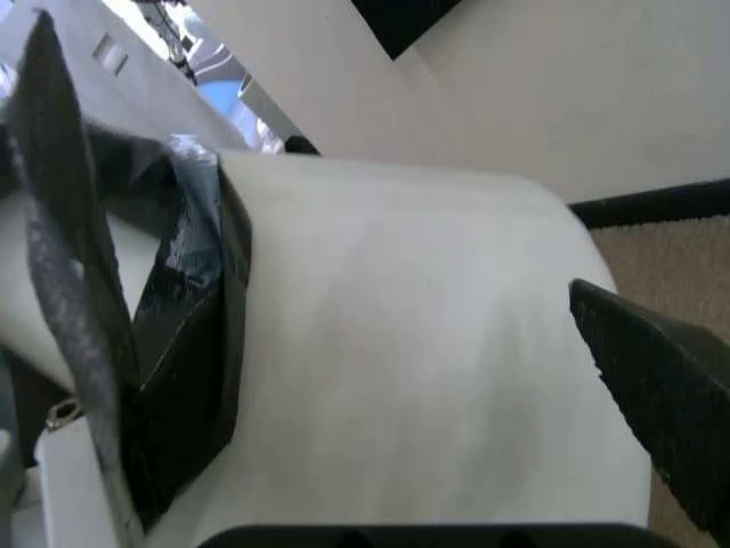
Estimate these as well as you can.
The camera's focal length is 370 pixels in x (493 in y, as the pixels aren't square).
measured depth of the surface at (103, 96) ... 1045 mm.
